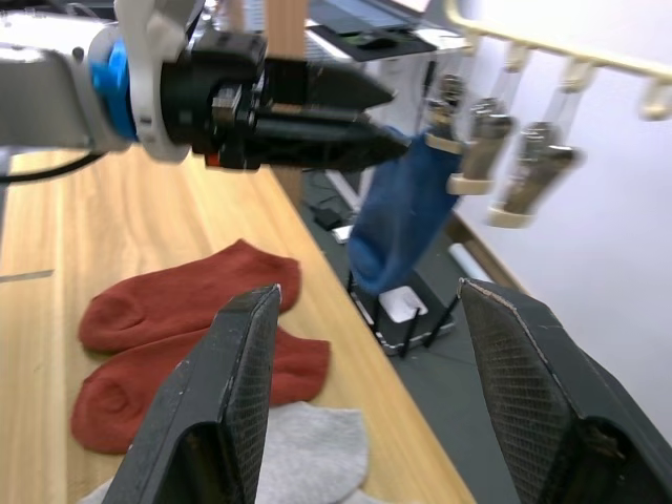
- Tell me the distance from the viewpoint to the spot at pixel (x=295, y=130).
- 189 millimeters.
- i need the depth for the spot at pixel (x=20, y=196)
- 455 millimeters.
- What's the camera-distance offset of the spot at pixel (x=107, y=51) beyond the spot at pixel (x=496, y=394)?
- 93 millimeters.
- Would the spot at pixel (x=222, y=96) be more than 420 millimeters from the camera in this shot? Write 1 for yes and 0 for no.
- 0
